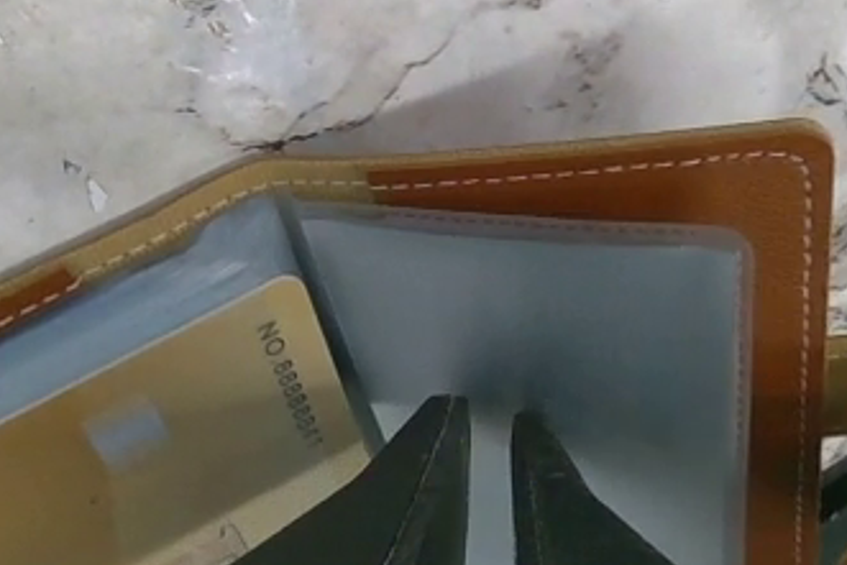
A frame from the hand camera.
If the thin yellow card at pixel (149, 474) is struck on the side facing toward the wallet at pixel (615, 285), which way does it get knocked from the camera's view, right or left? left
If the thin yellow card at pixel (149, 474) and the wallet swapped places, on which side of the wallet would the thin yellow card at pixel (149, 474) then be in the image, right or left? right
